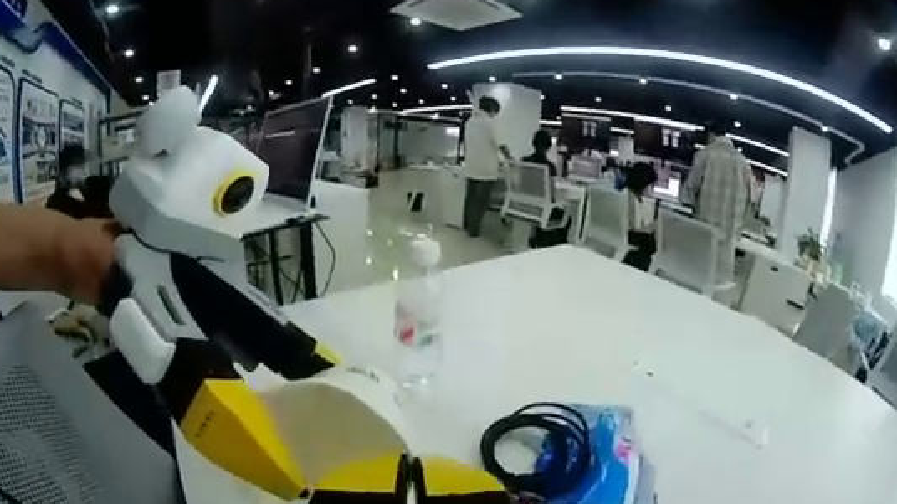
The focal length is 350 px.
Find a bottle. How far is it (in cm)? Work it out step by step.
Location: (420, 347)
Edges: (395, 312), (440, 312)
Size in pixels = 440 - 395 = 45 px
Real size ~ 5.0 cm
Depth = focal length * real size / size in pixels = 350 * 5.0 / 45 = 38.9 cm
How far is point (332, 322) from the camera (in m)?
0.573
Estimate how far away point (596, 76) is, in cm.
406.6
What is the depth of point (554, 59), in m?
4.084
